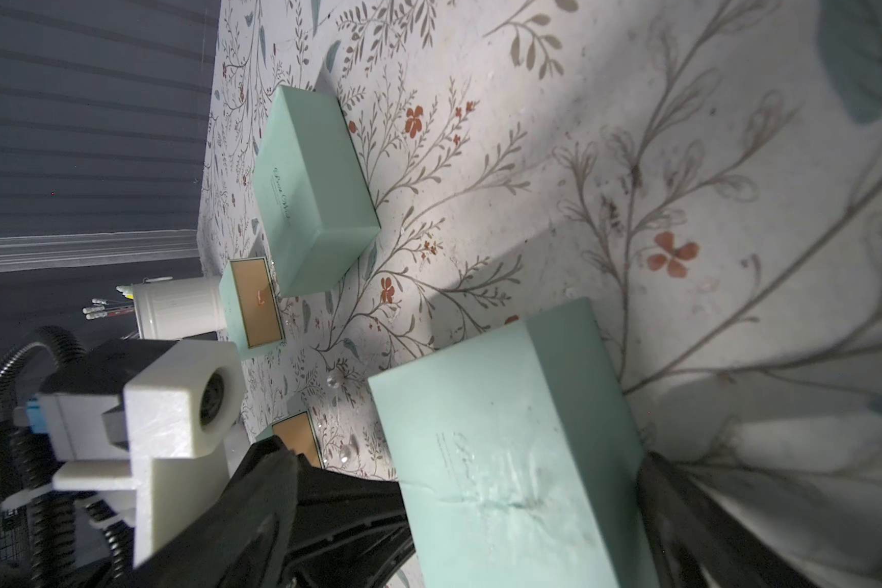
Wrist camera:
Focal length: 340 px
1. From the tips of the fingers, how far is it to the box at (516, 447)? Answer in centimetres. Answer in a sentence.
I'd put it at 1.4 cm.
